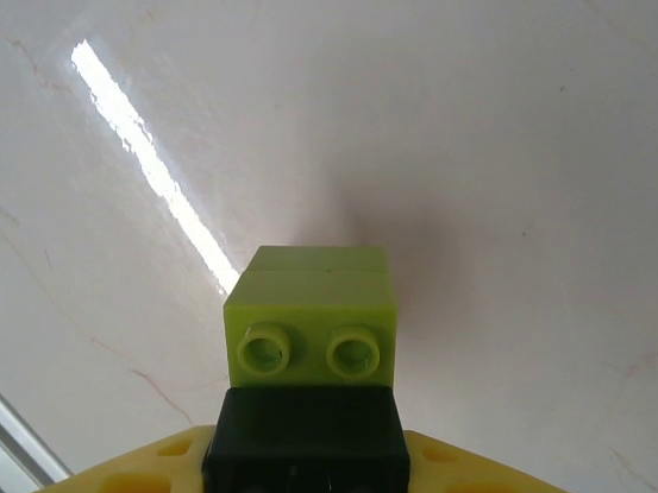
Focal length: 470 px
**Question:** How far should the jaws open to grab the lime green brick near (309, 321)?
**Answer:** 3.0 centimeters.

